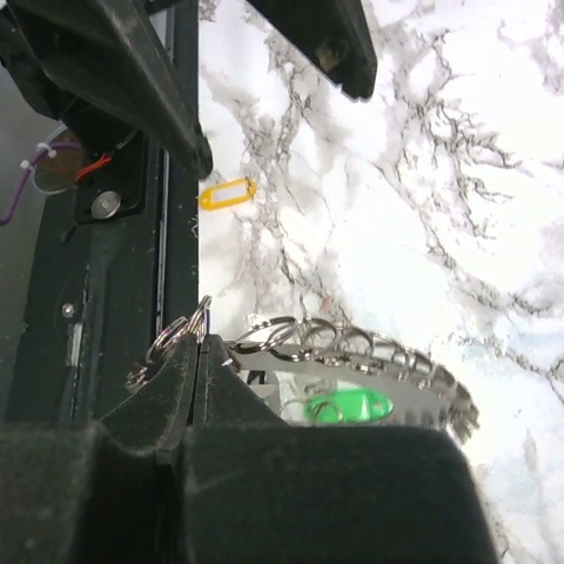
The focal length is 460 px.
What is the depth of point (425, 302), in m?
0.283
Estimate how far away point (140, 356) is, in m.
0.341
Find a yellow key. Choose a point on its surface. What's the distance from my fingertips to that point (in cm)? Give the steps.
Where the fingertips would meet: pixel (201, 345), depth ≈ 14.9 cm
Yellow key: pixel (234, 193), depth ≈ 37.6 cm
Ahead = object depth − fingertip depth = 37.6 − 14.9 = 22.7 cm
Right of the fingertips ≈ 1.7 cm
Down from the fingertips ≈ -9.4 cm
Distance = √(ahead² + right² + down²) = √(22.7² + 1.7² + (-9.4)²) = 24.6 cm
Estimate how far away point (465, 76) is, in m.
0.345
